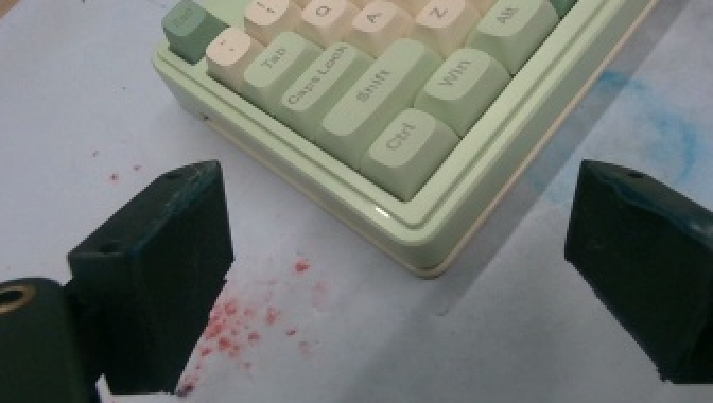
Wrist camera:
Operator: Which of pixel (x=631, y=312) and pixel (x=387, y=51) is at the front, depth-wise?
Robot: Pixel (x=631, y=312)
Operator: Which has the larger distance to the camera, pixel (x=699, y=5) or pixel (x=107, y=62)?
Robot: Pixel (x=107, y=62)
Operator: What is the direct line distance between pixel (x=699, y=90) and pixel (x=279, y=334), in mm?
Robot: 140 mm
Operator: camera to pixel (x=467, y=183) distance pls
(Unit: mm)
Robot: 117 mm
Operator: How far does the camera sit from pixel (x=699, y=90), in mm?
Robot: 126 mm
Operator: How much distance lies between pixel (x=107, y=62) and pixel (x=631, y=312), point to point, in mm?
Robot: 271 mm
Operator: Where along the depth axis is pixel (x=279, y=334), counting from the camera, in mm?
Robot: 139 mm
